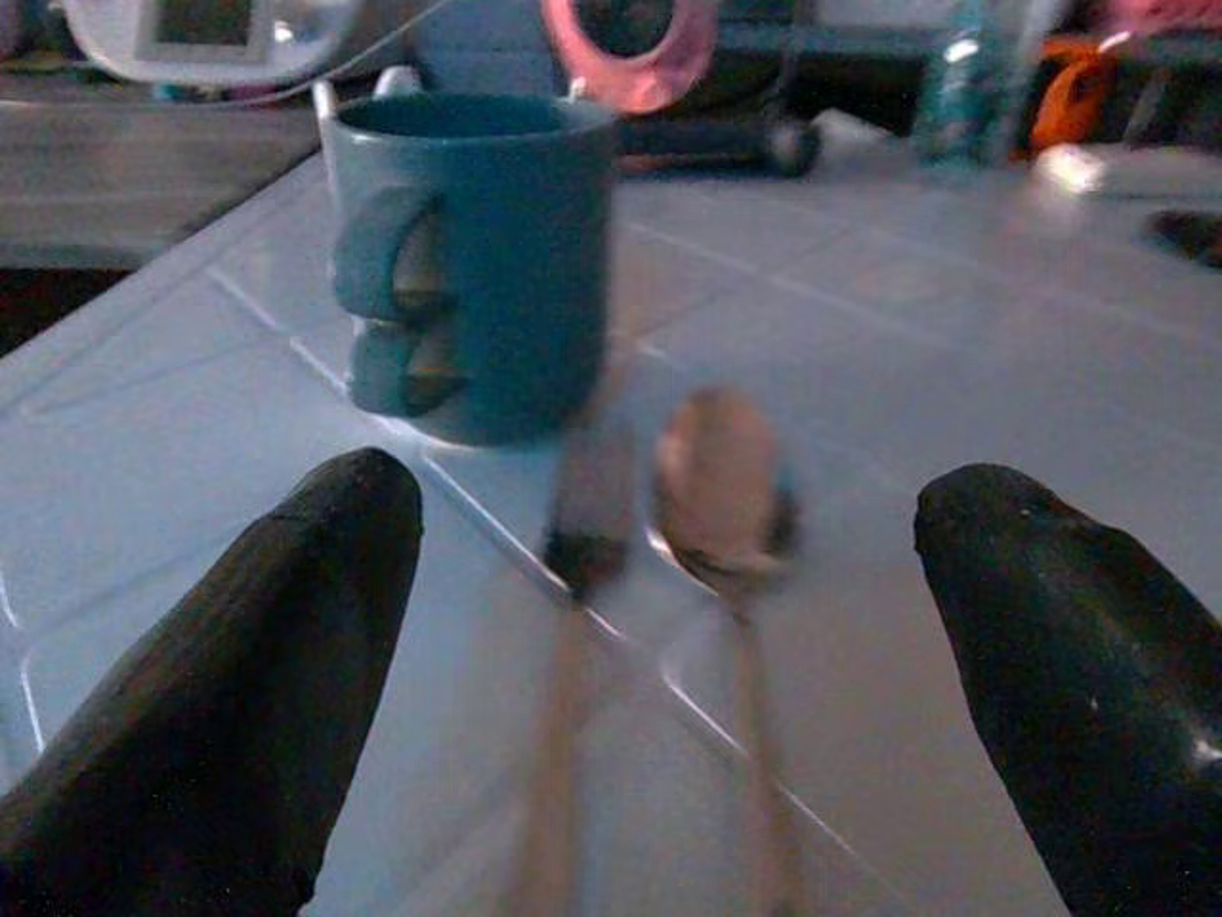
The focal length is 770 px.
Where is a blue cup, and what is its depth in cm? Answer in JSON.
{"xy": [472, 199], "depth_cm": 18.7}
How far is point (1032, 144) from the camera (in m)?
0.585
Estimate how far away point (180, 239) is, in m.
0.446
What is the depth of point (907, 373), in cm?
27.7
